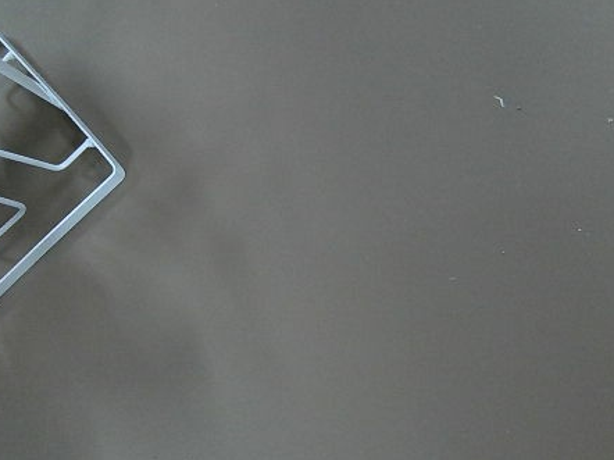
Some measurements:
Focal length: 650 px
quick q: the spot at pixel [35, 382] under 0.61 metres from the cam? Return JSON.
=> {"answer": true}
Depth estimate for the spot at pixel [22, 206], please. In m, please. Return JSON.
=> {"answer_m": 0.384}
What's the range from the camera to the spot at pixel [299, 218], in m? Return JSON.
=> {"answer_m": 0.380}
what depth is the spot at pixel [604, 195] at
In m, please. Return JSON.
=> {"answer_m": 0.362}
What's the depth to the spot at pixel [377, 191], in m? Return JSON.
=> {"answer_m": 0.377}
